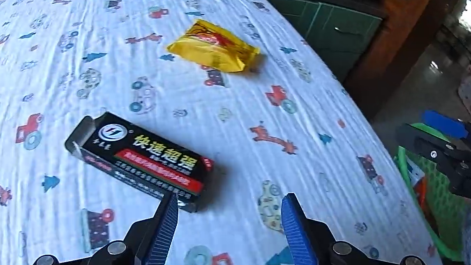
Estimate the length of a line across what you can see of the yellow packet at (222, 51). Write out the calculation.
Real size ~ 8.9 cm
Opposite edges: (183, 34), (250, 63)
Size in the image = sqrt((250 - 183)**2 + (63 - 34)**2) = 73 px
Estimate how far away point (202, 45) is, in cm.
27.8
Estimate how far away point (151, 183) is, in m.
0.18
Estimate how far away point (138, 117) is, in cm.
24.1
